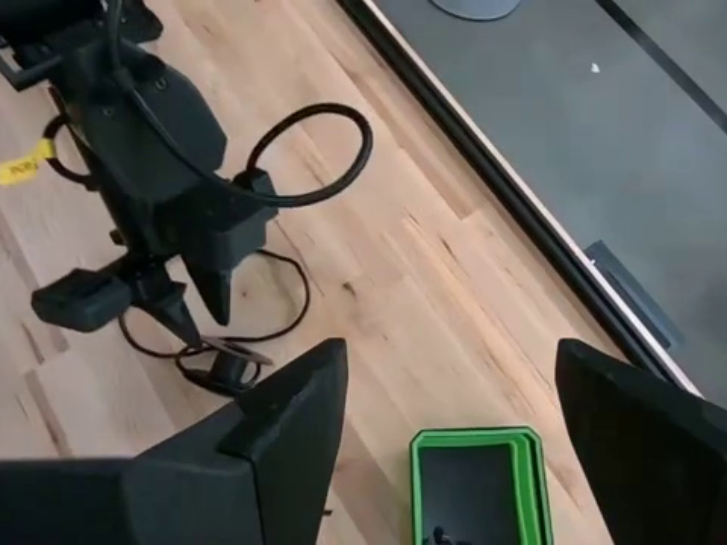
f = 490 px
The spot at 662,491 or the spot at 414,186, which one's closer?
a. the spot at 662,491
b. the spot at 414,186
a. the spot at 662,491
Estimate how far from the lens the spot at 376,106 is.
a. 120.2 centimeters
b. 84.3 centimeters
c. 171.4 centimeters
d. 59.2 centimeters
d. 59.2 centimeters
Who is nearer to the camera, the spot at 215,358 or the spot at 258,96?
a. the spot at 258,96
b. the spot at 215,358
b. the spot at 215,358
